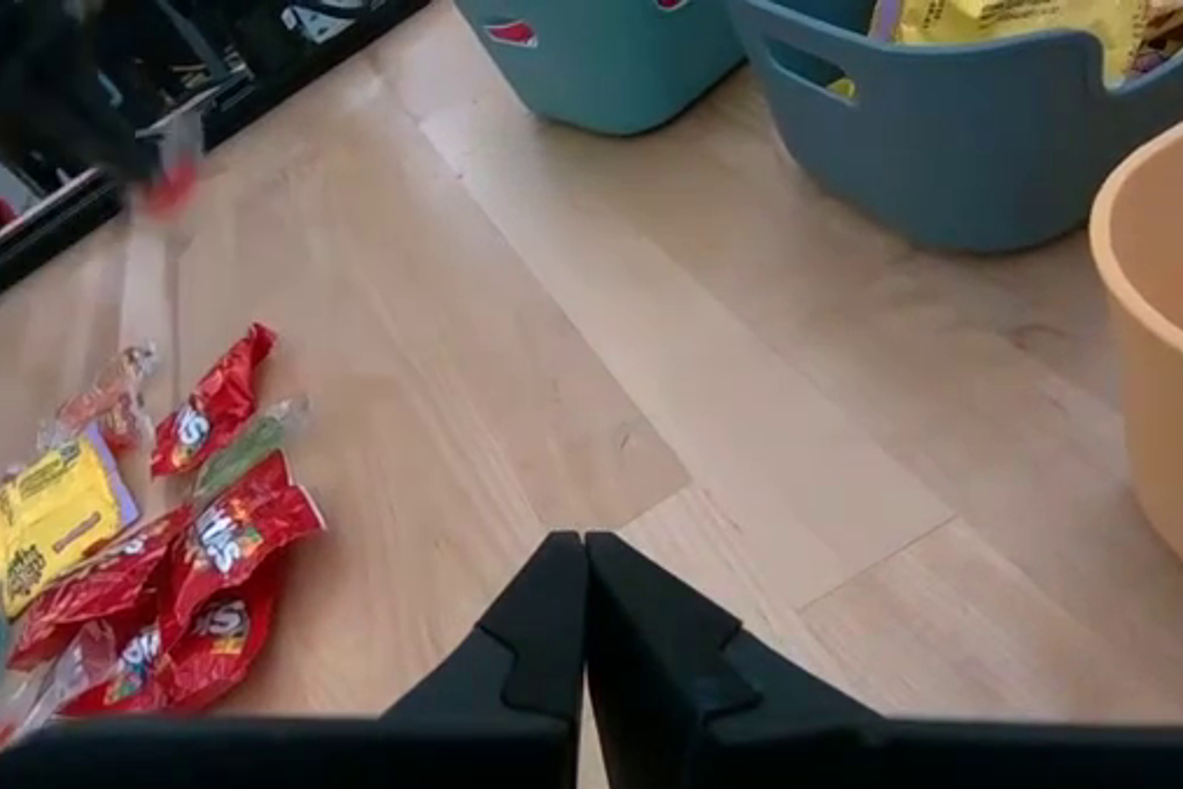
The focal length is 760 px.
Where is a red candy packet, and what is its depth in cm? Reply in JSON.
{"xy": [199, 428], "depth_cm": 35.6}
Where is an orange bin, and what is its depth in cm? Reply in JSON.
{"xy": [1174, 206], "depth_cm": 14.1}
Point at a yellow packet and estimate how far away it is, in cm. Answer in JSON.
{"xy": [59, 510], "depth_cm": 35.9}
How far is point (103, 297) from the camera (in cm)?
54.5
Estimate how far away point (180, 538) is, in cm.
29.8
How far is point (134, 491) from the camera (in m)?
0.365
